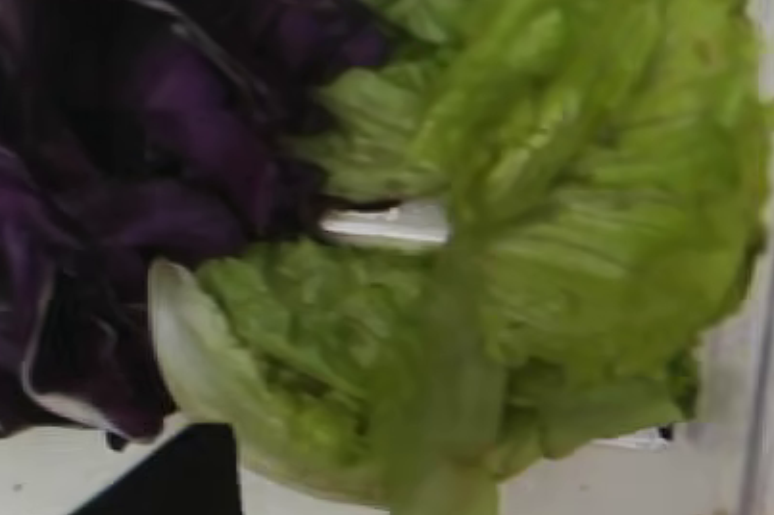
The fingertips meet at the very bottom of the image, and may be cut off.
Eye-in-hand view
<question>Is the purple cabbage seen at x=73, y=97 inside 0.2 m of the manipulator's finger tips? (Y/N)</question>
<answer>Y</answer>
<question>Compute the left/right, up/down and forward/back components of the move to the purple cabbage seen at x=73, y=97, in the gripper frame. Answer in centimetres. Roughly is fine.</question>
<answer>Shift 8 cm to the left, 4 cm up and 6 cm forward.</answer>
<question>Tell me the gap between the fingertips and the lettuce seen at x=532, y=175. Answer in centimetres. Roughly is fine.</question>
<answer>Estimated at 6 cm.</answer>
